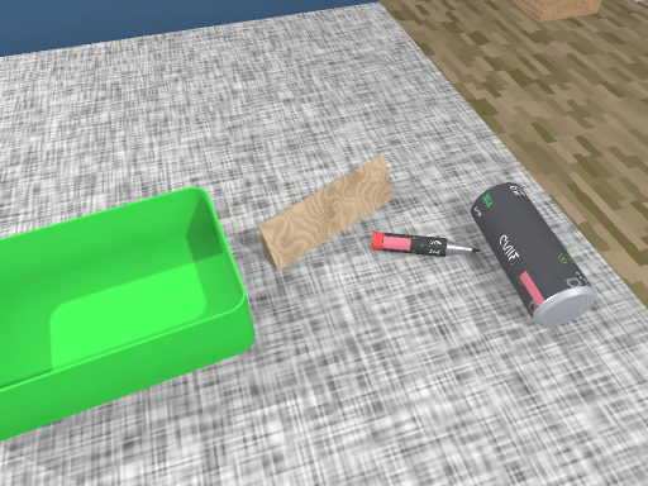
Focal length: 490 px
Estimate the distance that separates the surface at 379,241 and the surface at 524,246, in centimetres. 12.8
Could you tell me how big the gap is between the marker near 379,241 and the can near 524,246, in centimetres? 0.9
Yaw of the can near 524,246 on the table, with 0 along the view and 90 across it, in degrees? 12
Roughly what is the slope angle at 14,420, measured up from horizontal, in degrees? 90
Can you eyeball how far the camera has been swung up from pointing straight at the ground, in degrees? 41
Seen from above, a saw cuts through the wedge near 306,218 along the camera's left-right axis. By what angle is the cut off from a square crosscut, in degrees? 51
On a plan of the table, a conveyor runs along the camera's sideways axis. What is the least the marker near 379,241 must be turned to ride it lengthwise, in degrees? 8
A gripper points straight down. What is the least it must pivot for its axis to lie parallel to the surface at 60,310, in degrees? 90
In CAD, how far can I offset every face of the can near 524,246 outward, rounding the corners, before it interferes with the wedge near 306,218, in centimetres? 8.3
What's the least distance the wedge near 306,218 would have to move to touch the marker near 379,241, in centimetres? 3.1
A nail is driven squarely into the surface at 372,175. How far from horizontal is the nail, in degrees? 27
